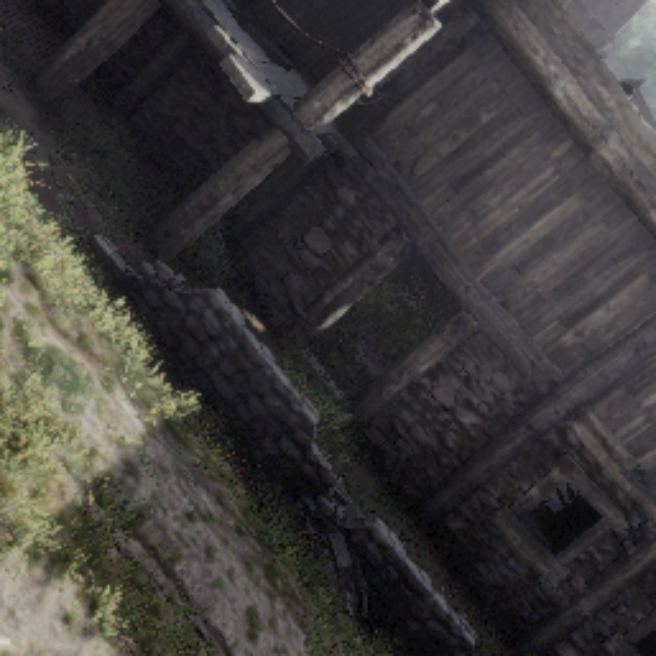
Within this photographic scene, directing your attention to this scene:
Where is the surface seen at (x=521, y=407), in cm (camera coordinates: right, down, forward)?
(269, 113, 1168)

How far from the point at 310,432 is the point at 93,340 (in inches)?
100

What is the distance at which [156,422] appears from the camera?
7072 mm

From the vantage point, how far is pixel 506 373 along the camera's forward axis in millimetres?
11653

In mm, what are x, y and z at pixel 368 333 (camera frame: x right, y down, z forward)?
(731, 121, 15603)

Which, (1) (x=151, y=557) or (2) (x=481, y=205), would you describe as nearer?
(1) (x=151, y=557)

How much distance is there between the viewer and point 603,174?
439 inches

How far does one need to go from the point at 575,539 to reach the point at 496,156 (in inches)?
216

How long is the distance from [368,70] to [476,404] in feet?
16.4

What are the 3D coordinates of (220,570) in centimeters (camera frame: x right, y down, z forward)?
(-90, 202, 664)

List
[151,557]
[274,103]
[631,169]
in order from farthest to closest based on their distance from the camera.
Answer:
[631,169]
[274,103]
[151,557]

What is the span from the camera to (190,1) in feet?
30.8

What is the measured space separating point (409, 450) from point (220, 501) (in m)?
5.12

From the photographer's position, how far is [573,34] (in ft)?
35.9

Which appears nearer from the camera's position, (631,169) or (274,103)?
(274,103)

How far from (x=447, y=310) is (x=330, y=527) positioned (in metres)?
12.6

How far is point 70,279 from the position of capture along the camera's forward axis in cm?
740

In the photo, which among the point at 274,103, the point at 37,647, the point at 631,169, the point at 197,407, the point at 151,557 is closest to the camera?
the point at 37,647

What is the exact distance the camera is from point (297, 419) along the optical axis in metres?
8.52

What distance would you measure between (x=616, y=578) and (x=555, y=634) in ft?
3.97

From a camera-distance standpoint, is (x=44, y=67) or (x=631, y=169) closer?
(x=44, y=67)

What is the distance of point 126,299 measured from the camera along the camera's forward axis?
8520mm

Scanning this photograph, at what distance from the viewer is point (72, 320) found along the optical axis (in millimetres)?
7070
